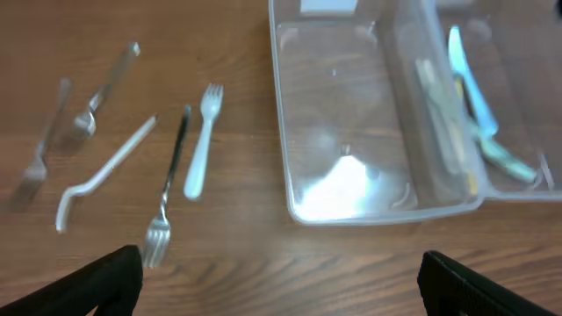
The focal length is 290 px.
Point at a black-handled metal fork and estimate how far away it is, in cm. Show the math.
Location: (169, 189)
Opposite edges: (151, 267), (186, 106)
Apparent span = √((186 - 151)² + (267 - 106)²) = 165 px
Real span ≈ 20.2 cm
Depth = focal length × real span / apparent span = 290 × 20.2 / 165 = 35.5 cm
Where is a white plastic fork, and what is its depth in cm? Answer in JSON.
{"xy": [201, 141], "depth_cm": 36.5}
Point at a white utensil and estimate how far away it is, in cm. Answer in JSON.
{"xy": [104, 171], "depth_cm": 34.7}
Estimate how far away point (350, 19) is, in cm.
42.9
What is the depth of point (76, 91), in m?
0.38
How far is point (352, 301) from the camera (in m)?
0.32
